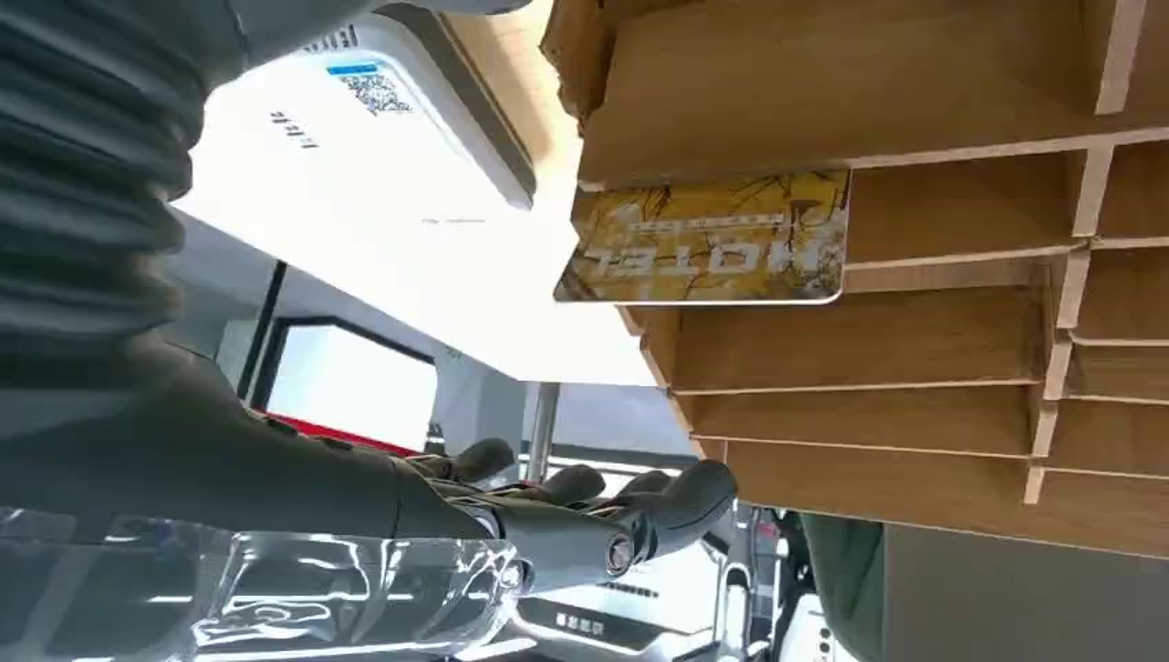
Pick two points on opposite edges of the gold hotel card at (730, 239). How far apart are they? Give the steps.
Physical size ≈ 5.5 cm
Edges: (578, 247), (845, 233)
Size in pixels = √((845 − 578)² + (247 − 233)²) = 267 px
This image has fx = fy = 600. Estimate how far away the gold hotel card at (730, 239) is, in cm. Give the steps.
Distance from the camera = focal length × physical size / size in pixels = 600 × 5.5 / 267 = 12.4 cm
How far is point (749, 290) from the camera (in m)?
0.11
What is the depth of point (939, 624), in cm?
28.4
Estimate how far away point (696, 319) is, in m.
0.21
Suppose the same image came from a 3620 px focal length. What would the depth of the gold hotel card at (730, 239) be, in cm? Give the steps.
Distance from the camera = focal length × physical size / size in pixels = 3620 × 5.5 / 267 = 74.6 cm
